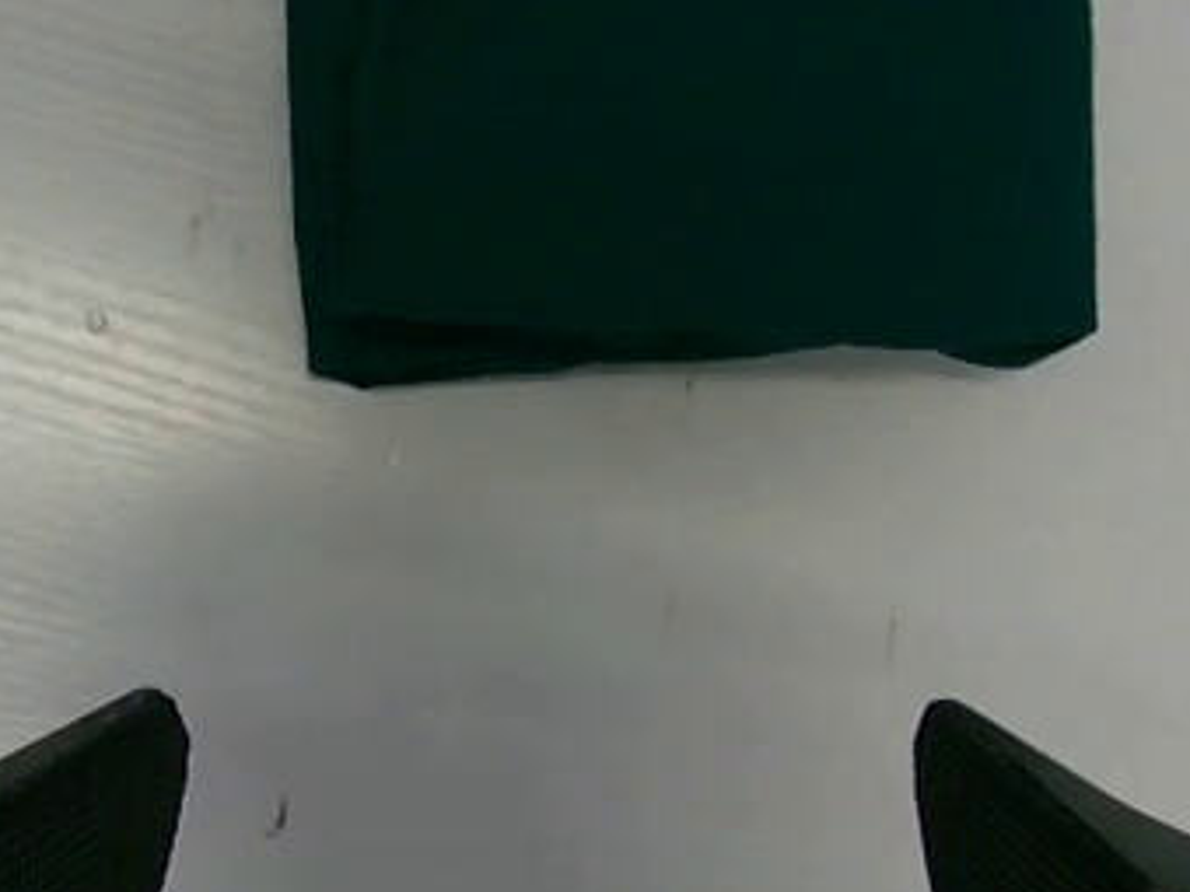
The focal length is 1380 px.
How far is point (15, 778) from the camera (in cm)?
11.3
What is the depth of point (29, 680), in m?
0.310
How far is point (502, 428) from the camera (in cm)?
33.7
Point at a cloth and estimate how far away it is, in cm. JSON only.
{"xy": [691, 8], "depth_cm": 29.0}
